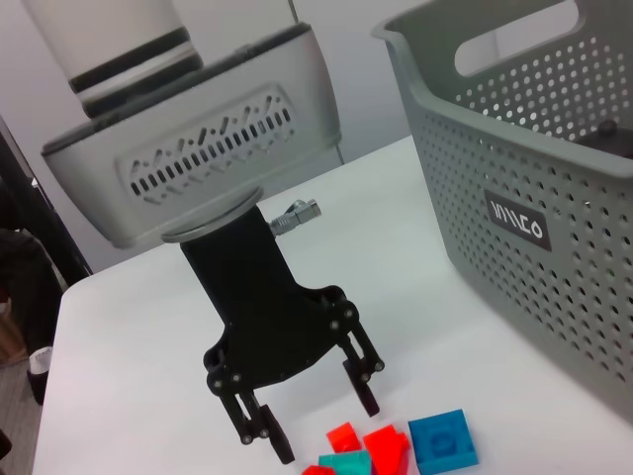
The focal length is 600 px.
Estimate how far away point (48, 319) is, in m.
1.987
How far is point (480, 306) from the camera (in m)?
0.419
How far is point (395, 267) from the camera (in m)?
0.497
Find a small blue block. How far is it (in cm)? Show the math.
Location: (442, 442)
Edges: (414, 449), (470, 436)
Apparent size = √((470 - 414)² + (449 - 436)²) = 57 px
True size ≈ 3.0 cm
Distance from the camera = focal length × true size / apparent size = 600 × 3.0 / 57 = 31.6 cm
